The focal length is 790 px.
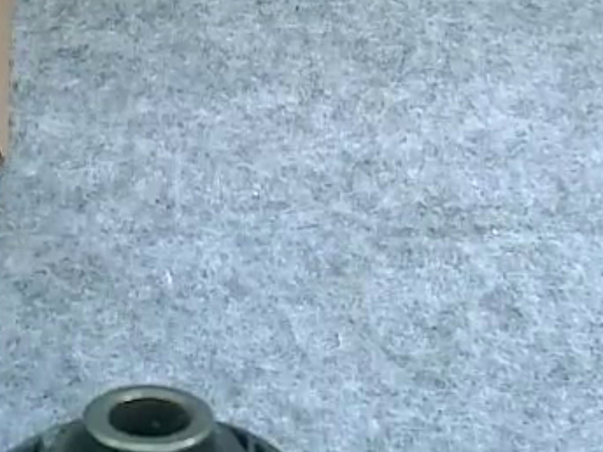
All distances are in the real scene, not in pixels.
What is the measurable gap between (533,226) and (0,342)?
5.59 inches

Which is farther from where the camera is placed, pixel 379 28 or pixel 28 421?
pixel 379 28

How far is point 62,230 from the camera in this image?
207 mm

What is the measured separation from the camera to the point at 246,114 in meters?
0.224

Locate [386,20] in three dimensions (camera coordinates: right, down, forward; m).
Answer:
(0.025, -0.060, 0.243)

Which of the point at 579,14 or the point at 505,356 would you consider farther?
the point at 579,14

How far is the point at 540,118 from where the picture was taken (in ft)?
0.753

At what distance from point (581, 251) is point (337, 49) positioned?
0.088m

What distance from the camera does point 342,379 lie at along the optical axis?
0.193m

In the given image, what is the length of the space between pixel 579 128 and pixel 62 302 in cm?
14.8

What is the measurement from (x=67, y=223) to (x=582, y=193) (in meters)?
0.137

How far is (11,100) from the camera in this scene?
221 mm

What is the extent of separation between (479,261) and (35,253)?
116 millimetres

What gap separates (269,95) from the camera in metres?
0.227

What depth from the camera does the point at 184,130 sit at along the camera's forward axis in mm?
222

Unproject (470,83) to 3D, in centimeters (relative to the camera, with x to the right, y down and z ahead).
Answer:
(4.8, -4.0, 23.4)

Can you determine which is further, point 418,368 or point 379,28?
point 379,28

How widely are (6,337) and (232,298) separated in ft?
0.194

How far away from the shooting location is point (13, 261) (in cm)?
20.3

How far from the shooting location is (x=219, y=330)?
0.197 meters

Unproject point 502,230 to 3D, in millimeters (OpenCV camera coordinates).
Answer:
(53, 1, 214)
